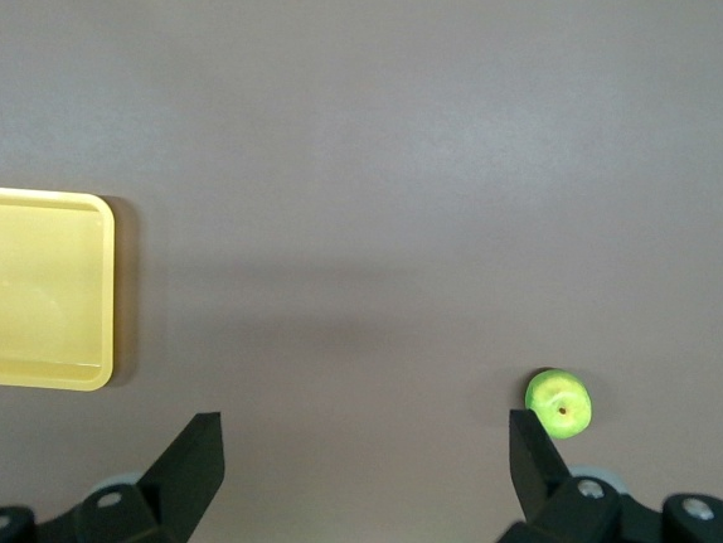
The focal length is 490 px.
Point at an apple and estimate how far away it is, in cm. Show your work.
Location: (559, 398)
Endpoints: (538, 375), (582, 429)
Size in the image = sqrt((582 - 538)^2 + (429 - 375)^2) = 70 px
Real size: about 8.1 cm
Depth = focal length * real size / size in the image = 490 * 8.1 / 70 = 56.7 cm
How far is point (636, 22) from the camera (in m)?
0.600
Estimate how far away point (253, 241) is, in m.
0.648
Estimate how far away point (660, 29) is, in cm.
60.0
